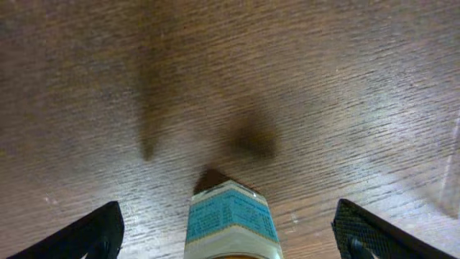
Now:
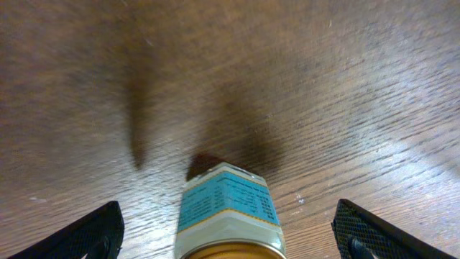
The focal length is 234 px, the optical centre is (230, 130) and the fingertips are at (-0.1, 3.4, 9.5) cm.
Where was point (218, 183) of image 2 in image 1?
[225, 200]
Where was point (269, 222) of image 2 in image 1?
[270, 239]
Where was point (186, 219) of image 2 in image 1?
[195, 231]
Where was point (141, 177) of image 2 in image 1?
[152, 187]
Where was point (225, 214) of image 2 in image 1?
[233, 229]
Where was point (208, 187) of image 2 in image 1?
[215, 202]
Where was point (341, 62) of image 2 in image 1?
[343, 102]
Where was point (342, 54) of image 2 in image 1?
[344, 94]
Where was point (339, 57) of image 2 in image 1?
[342, 97]
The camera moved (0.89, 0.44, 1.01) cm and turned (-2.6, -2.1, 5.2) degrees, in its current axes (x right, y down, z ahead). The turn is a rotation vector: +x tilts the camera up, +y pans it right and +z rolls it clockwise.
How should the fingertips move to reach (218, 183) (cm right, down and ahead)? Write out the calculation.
Match in image 1: (225, 200)
Lens distortion: small
Corrected for the turn = (225, 200) rotated by (2.6, 2.1, -5.2) degrees = (239, 188)
Shift in x = 239 - 218 = 21 px
Pixels from centre = 239 - 230 = 9 px
Depth = (focal length × move right - pixels from centre × move ahead) / shift = (234 × 0.89 - 9 × 1.01) / 21 = (208.26 - 9.09) / 21 = 199.17 / 21 = 9.5 cm
Right of the camera = (x - centre x) × depth / focal length = (218 - 230) × 9.5 / 234 = -0.5 cm
Down from the camera = (y - centre y) × depth / focal length = (183 - 130) × 9.5 / 234 = 2.2 cm
From the fingertips = (right, down, depth) - fingertips = (-0.5, 2.2, 9.5) - (-0.1, 3.4, 9.5) = (-0.4, -1.2, 0.0) cm
Between the fingers? maybe
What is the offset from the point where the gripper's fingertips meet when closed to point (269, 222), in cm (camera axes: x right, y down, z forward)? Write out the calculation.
Match in image 1: (270, 239)
Lens distortion: small
Corrected for the turn = (270, 239) rotated by (2.6, 2.1, -5.2) degrees = (287, 223)
Shift in x = 287 - 269 = 18 px
Pixels from centre = 287 - 230 = 57 px
Depth = (focal length × move right - pixels from centre × move ahead) / shift = (234 × 0.89 - 57 × 1.01) / 18 = (208.26 - 57.57) / 18 = 150.69 / 18 = 8.4 cm
Right of the camera = (x - centre x) × depth / focal length = (269 - 230) × 8.4 / 234 = 1.4 cm
Down from the camera = (y - centre y) × depth / focal length = (222 - 130) × 8.4 / 234 = 3.3 cm
From the fingertips = (right, down, depth) - fingertips = (1.4, 3.3, 8.4) - (-0.1, 3.4, 9.5) = (1.5, -0.1, -1.1) cm
Between the fingers? yes
